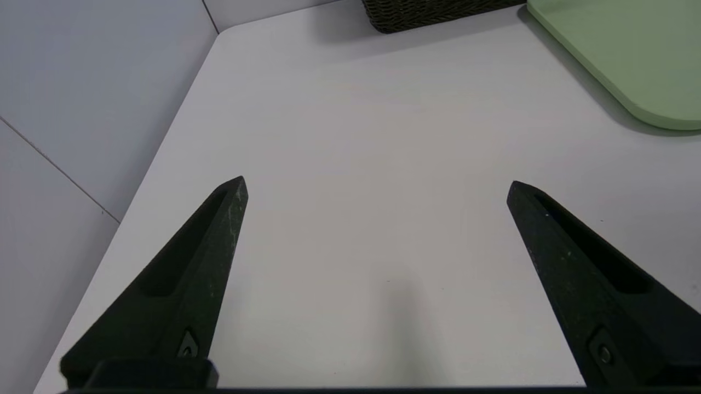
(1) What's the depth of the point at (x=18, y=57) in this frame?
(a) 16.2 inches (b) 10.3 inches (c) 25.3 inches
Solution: b
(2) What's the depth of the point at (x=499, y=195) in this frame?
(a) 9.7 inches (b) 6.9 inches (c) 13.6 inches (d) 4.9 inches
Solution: a
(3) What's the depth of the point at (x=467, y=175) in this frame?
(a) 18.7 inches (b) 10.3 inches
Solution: b
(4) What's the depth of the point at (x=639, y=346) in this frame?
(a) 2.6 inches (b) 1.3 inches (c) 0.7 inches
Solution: a
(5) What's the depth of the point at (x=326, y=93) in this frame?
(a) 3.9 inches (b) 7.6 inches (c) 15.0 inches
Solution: c
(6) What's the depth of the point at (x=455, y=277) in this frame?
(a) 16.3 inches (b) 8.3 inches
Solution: b
